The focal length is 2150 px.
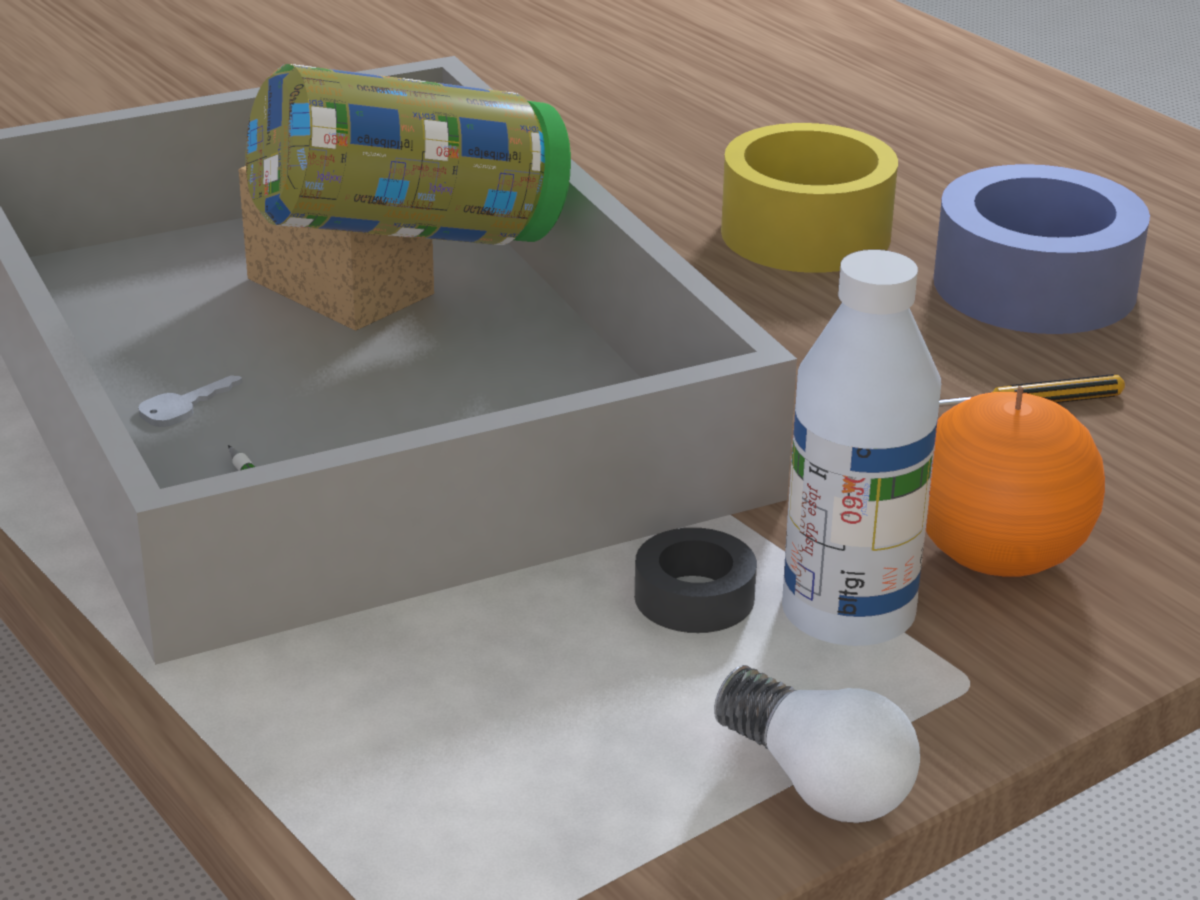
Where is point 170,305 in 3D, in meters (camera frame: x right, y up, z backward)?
(-0.229, 0.077, -1.150)

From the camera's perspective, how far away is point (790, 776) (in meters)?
0.804

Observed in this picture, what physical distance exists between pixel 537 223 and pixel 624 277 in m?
0.053

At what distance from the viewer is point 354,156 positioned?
3.363ft

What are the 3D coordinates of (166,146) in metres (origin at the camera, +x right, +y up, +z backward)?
(-0.242, 0.169, -1.200)

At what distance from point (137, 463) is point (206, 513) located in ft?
0.133

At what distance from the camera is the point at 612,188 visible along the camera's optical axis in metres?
1.291

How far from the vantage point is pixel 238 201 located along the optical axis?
1.236 metres

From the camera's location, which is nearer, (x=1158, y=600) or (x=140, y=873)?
(x=1158, y=600)

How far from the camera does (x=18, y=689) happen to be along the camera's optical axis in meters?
2.024

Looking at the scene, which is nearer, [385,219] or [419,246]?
[385,219]

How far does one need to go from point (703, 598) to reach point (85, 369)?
0.949 ft

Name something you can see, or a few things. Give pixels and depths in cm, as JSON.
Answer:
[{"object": "bottle", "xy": [862, 461], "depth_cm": 85.8}]

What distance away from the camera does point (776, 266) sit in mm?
1202

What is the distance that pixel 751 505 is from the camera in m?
0.992

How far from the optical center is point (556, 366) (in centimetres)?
109.9

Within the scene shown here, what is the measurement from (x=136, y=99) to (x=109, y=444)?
1.845 ft
